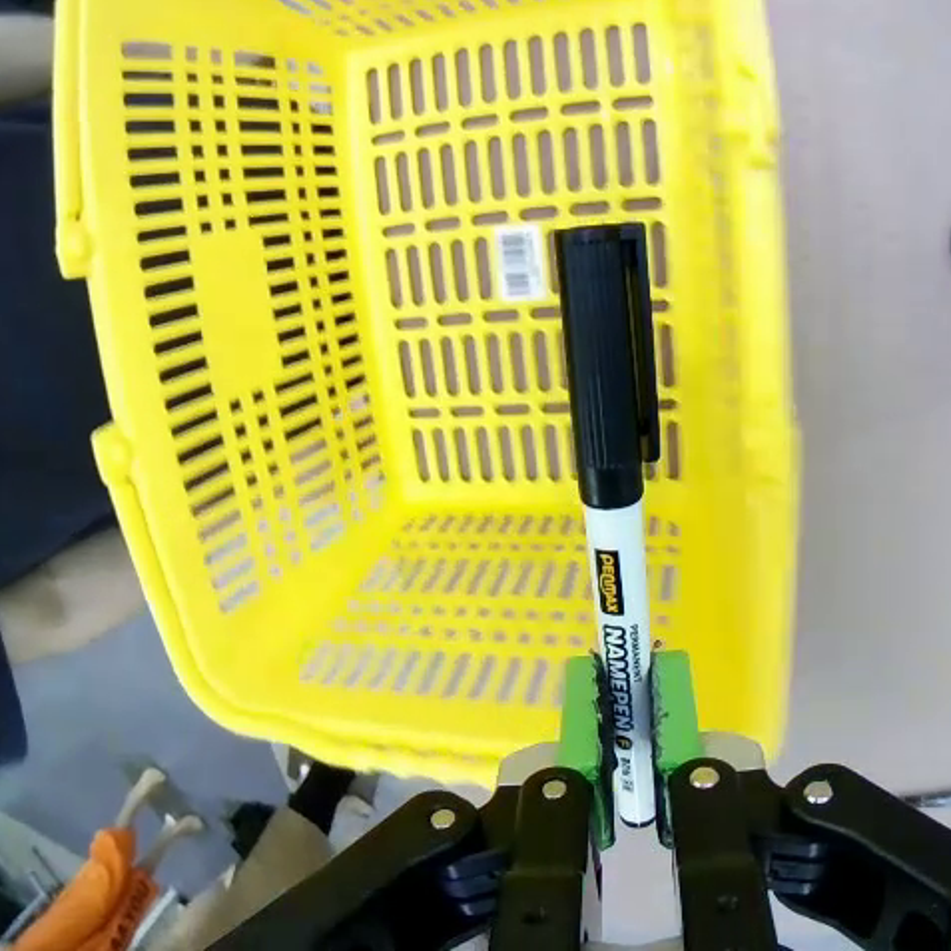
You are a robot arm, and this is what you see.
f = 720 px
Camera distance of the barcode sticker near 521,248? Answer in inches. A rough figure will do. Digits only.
15

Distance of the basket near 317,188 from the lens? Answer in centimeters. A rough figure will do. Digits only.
35

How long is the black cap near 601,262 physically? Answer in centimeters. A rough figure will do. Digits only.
5

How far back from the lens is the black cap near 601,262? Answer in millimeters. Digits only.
108

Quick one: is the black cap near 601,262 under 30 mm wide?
yes

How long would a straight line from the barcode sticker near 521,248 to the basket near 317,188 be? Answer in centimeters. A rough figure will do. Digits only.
12

